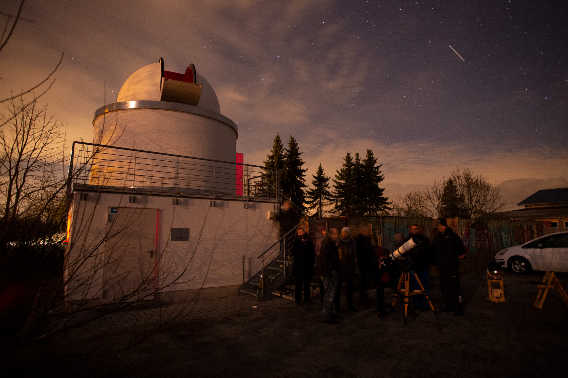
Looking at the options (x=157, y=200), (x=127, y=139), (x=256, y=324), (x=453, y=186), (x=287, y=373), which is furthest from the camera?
(x=453, y=186)

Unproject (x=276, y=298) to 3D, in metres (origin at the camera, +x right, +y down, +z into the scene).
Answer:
(-0.21, 2.92, 7.93)

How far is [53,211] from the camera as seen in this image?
7.84 ft

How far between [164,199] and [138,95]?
5.40 m

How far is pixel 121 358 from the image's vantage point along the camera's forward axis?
4.26 m

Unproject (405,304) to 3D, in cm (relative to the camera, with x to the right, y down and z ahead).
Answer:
(235, 223, 573)

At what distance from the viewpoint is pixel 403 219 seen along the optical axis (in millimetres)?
13852

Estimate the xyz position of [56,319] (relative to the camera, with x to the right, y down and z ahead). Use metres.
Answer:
(-1.80, 1.04, 2.36)

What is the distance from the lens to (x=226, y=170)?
1233 cm

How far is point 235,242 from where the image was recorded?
9883 mm

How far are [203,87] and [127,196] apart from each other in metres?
6.78

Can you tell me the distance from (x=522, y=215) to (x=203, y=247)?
44.5 metres

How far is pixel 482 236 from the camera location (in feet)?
60.5

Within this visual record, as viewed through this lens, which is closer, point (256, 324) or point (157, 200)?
point (256, 324)

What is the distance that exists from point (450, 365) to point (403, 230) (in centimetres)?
1035

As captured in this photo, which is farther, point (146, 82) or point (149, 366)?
point (146, 82)

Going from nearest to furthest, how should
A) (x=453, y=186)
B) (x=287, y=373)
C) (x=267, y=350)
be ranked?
(x=287, y=373), (x=267, y=350), (x=453, y=186)

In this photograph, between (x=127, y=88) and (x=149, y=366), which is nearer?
(x=149, y=366)

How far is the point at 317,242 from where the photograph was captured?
23.8 feet

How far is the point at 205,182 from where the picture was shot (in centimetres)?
1116

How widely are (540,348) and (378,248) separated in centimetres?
385

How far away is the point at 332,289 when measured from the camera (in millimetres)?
5844

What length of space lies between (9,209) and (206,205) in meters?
7.42
